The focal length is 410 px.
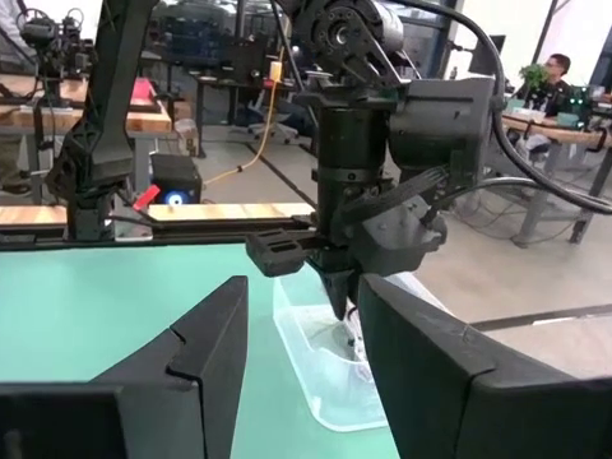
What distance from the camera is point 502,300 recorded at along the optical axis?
223.1cm

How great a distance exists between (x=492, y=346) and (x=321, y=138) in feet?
0.936

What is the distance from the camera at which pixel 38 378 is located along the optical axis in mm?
326

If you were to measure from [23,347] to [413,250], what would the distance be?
1.149 feet

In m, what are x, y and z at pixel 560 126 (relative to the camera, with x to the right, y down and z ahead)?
(1.636, -0.665, 2.762)

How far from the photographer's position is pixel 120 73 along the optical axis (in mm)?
448

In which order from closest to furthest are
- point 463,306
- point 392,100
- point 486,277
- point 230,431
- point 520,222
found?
point 230,431 → point 392,100 → point 463,306 → point 486,277 → point 520,222

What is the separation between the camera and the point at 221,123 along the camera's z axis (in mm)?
4322

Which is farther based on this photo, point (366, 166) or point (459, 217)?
point (459, 217)

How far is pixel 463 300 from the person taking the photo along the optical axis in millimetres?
2170

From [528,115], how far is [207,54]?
268.5 centimetres

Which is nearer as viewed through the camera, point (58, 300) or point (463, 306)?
point (58, 300)

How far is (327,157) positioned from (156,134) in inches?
48.19

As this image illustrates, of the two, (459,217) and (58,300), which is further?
(459,217)

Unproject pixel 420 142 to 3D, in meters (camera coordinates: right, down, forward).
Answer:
(0.081, -0.063, 0.303)

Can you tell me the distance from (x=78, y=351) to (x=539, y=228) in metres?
3.437

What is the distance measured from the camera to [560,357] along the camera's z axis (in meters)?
1.859

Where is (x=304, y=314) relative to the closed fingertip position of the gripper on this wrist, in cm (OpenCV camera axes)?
(-0.5, 7.7, 35.3)

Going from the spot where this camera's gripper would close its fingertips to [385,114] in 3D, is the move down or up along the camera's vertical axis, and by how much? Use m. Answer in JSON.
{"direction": "up", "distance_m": 0.106}

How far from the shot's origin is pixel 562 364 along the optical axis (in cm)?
181.7

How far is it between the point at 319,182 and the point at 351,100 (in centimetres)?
7.5

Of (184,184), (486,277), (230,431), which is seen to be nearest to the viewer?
(230,431)

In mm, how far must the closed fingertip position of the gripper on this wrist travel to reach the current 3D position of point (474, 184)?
230

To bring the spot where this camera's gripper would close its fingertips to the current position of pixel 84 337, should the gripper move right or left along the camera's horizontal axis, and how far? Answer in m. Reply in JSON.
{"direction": "left", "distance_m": 0.213}

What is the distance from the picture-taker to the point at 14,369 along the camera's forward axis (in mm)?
329

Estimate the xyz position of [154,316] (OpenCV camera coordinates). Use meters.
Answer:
(-0.158, 0.091, 0.420)

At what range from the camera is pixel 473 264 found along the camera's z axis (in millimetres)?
2554
